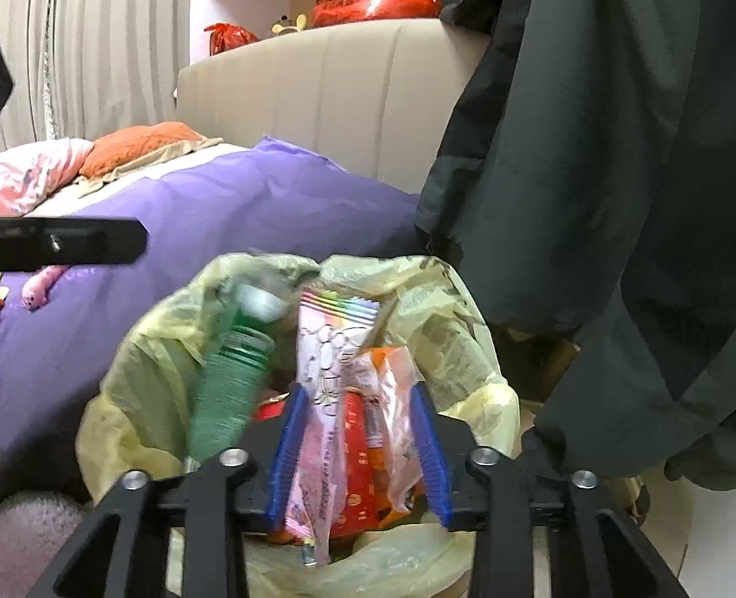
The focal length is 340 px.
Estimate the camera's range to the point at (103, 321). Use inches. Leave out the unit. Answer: 10.2
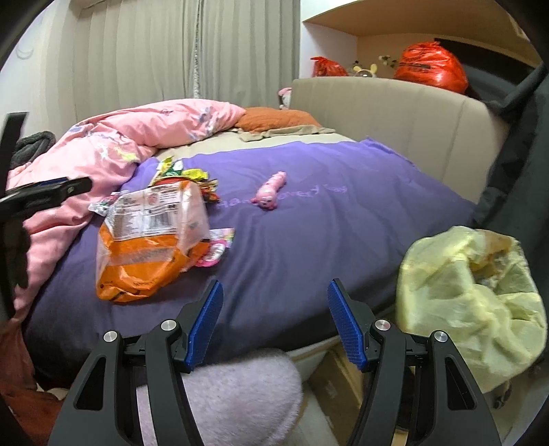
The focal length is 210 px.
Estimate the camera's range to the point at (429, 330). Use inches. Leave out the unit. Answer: 5.7
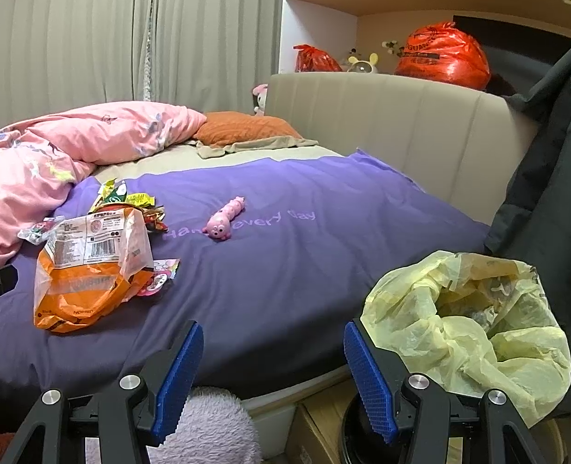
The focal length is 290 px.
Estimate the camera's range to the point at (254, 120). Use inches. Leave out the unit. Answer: 42.7
